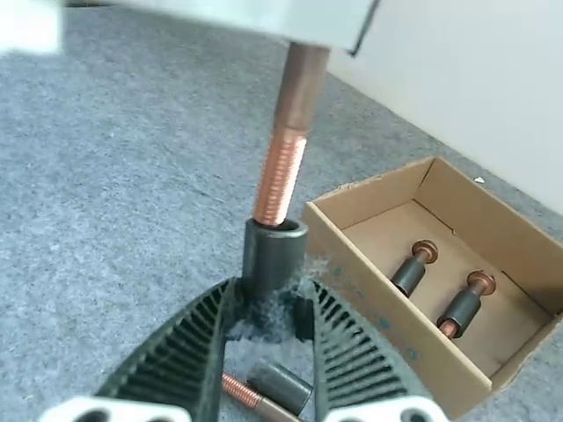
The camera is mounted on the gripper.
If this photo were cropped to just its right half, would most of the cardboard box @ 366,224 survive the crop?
Yes.
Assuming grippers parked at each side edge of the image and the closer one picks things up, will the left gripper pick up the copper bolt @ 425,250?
No.
